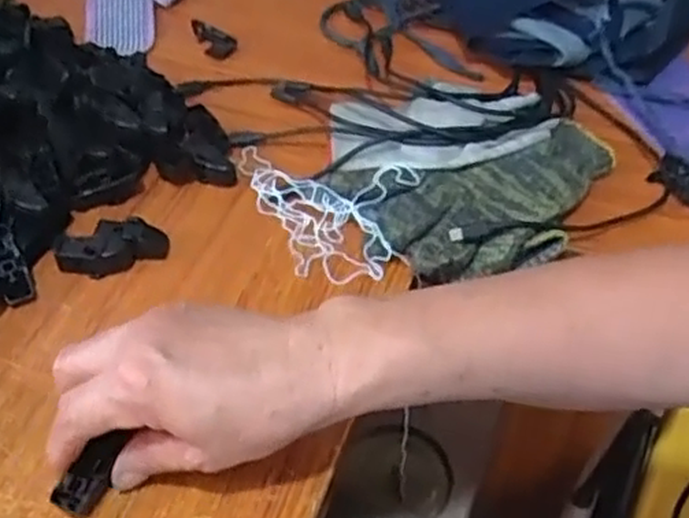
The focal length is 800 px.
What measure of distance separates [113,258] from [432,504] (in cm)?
67.4

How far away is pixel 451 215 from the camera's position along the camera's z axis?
0.505 meters

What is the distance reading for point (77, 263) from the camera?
47.5 centimetres

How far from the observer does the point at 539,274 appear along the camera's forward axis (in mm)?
366

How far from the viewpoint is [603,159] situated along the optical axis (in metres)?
0.571

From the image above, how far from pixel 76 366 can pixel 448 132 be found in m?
0.295

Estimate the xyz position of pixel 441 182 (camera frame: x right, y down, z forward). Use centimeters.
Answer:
(6.3, -4.9, 52.2)

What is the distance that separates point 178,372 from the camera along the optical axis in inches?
12.82

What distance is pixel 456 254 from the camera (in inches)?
19.28

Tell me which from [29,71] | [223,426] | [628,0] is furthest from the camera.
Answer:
[628,0]

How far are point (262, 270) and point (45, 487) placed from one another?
0.175 m

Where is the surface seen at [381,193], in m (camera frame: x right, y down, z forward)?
(0.023, -0.041, 0.515)

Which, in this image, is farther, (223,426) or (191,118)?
(191,118)

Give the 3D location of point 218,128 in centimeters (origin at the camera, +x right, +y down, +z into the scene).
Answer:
(-8.7, -9.0, 55.5)

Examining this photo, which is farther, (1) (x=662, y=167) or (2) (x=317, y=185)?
(1) (x=662, y=167)

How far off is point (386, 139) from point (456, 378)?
24.6cm

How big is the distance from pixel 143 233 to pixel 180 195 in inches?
2.31

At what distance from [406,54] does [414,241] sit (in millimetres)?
237

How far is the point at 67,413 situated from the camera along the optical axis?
341 millimetres

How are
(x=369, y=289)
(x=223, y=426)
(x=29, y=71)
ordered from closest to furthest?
(x=223, y=426) < (x=369, y=289) < (x=29, y=71)

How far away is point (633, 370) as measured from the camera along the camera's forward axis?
0.347m

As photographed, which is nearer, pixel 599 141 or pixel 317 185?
pixel 317 185

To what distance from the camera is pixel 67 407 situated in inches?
13.49
